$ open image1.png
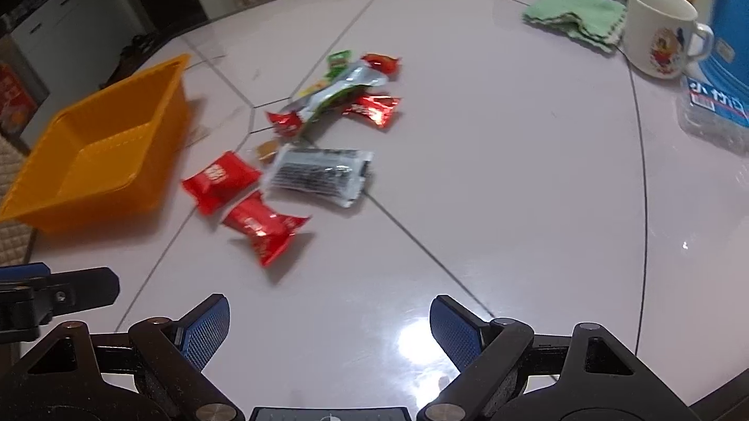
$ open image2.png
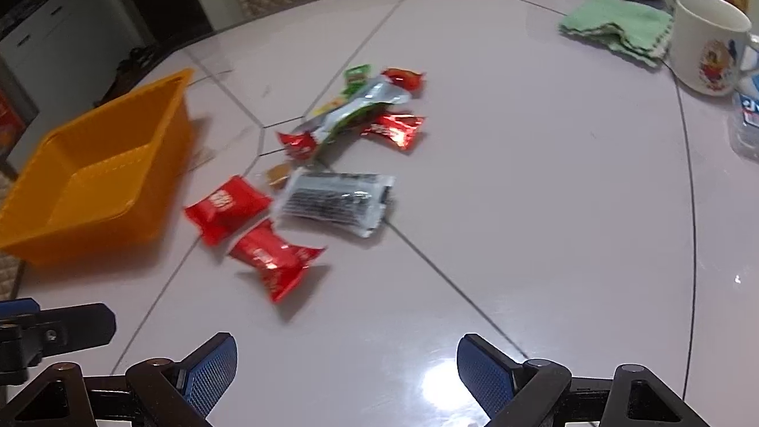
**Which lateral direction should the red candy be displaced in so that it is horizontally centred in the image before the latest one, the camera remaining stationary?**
right

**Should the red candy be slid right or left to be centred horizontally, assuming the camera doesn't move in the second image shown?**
right

